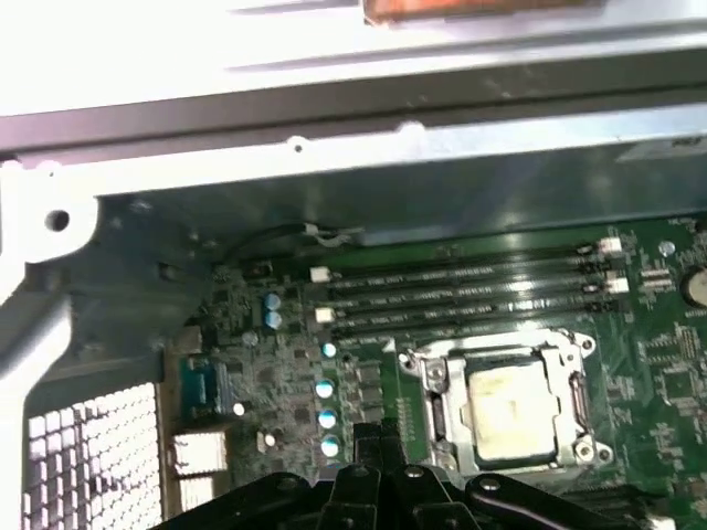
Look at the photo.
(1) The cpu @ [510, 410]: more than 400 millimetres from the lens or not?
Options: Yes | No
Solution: No
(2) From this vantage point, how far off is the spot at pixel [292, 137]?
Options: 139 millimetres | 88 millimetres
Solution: 88 millimetres
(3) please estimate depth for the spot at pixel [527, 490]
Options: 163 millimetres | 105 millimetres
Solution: 105 millimetres
